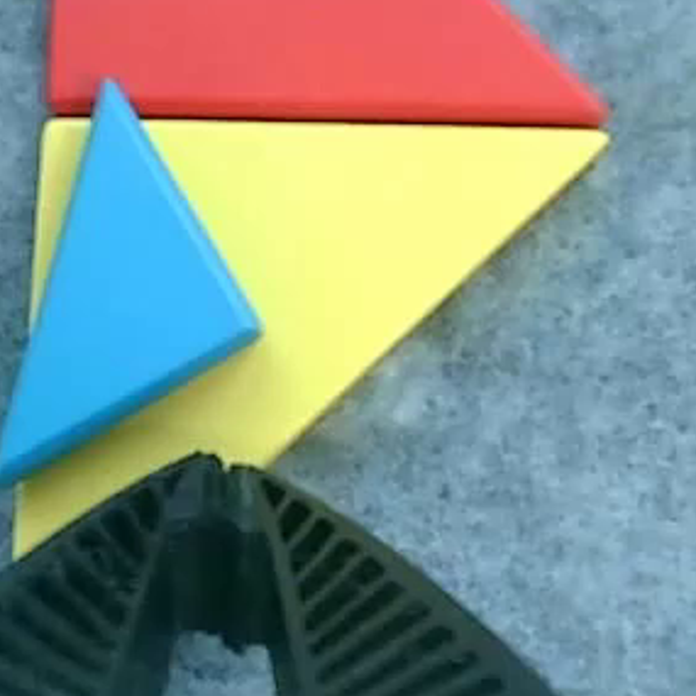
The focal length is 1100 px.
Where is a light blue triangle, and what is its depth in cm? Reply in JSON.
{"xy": [145, 308], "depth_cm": 11.9}
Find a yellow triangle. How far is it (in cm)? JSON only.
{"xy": [345, 228], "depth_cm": 12.7}
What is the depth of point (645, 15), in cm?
13.9
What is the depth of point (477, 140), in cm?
12.6
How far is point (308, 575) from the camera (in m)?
0.103
